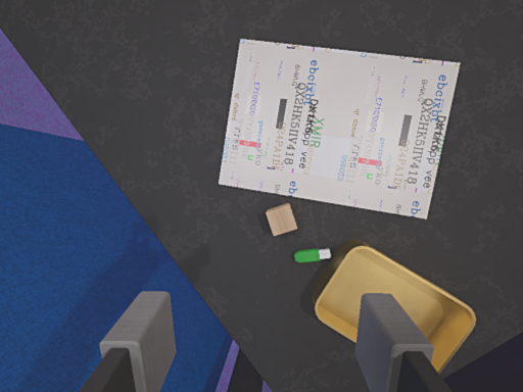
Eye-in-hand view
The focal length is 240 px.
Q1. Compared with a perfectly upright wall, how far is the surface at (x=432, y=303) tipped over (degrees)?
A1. 90°

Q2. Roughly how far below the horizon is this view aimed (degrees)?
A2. 83°

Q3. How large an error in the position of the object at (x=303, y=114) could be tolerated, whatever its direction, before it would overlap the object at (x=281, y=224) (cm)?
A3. 1.0 centimeters

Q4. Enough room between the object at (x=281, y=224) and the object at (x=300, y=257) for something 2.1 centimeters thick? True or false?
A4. true

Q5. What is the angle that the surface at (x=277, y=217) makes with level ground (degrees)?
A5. 0°

